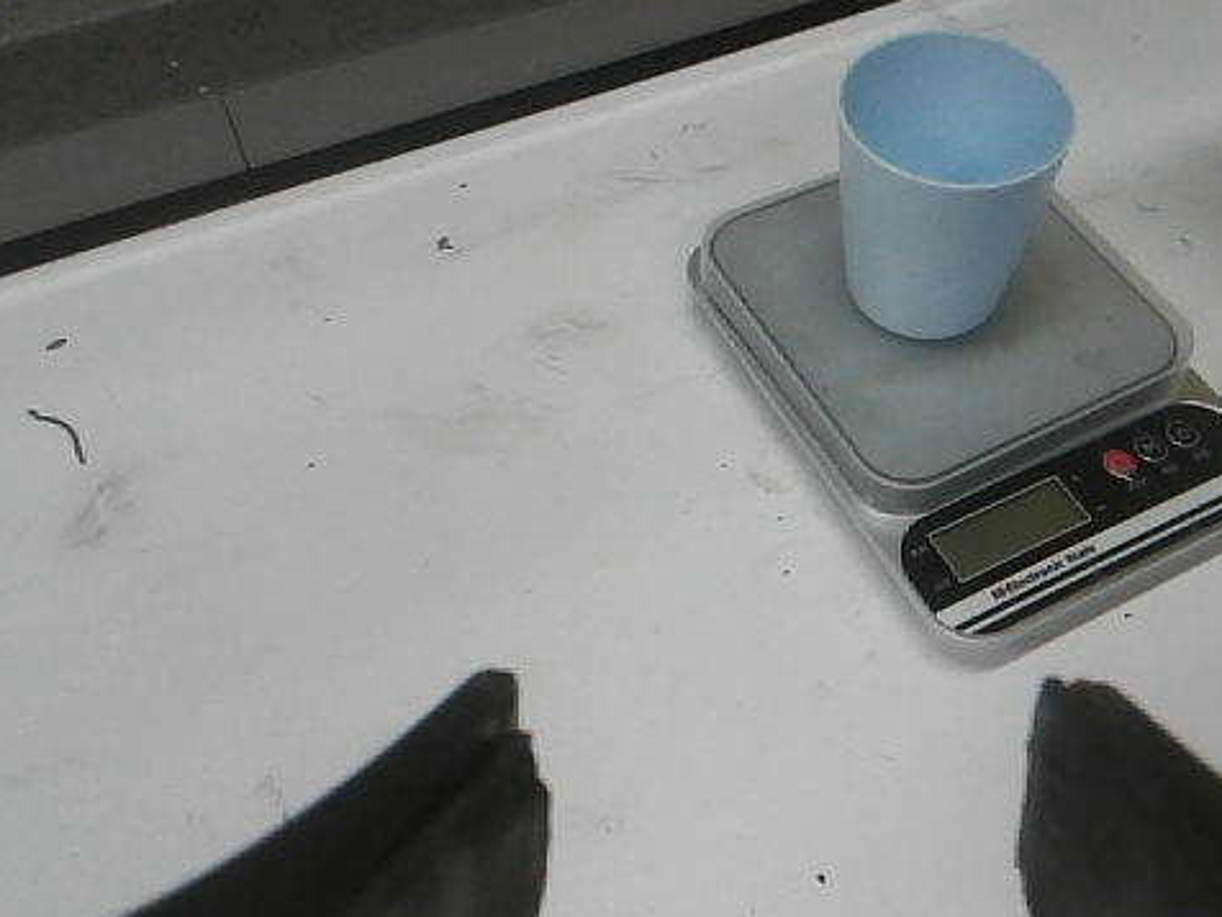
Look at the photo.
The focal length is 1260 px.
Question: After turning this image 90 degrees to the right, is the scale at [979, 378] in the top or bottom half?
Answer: Bottom

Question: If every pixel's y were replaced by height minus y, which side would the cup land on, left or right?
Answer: Right

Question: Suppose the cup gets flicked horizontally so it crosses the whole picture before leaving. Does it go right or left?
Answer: Left

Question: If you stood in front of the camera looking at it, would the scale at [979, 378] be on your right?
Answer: No

